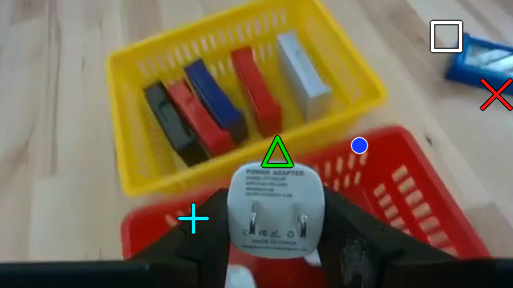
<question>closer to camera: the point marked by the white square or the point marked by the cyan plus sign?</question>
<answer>The point marked by the cyan plus sign.</answer>
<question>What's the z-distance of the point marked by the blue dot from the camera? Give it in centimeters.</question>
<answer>15.1 cm.</answer>
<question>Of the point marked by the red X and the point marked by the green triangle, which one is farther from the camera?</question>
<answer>The point marked by the red X.</answer>
